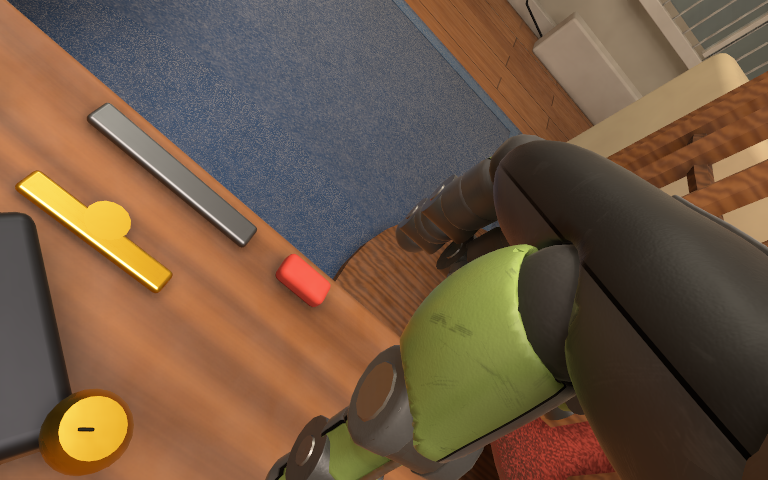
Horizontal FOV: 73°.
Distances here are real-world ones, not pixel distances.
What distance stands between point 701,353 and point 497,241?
100 mm

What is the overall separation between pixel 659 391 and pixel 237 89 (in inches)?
64.84

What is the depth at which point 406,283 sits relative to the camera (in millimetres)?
1595

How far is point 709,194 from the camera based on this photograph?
811mm

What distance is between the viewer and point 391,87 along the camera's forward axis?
210.4 centimetres

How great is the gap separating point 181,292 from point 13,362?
136 millimetres

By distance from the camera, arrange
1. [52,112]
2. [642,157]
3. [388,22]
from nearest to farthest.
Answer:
1. [52,112]
2. [642,157]
3. [388,22]

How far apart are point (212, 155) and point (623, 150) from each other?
1.05 meters

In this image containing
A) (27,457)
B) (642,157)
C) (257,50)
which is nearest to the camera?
(27,457)

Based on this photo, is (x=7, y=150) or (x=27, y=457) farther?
(x=7, y=150)

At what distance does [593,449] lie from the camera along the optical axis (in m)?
0.89

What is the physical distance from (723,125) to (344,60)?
4.424ft

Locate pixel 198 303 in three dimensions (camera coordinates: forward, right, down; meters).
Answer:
(0.414, -0.147, 0.050)

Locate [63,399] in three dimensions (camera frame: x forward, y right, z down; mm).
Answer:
(279, -172, 86)

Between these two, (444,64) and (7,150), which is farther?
(444,64)

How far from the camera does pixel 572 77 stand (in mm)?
3325

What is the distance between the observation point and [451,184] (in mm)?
162

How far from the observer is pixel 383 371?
11.2 centimetres

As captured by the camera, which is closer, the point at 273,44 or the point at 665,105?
the point at 273,44

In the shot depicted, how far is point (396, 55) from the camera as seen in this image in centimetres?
222.5

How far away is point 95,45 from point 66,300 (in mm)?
1217

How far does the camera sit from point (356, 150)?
181.0 centimetres

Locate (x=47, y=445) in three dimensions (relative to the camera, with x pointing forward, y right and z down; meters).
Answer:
(0.265, -0.172, 0.105)
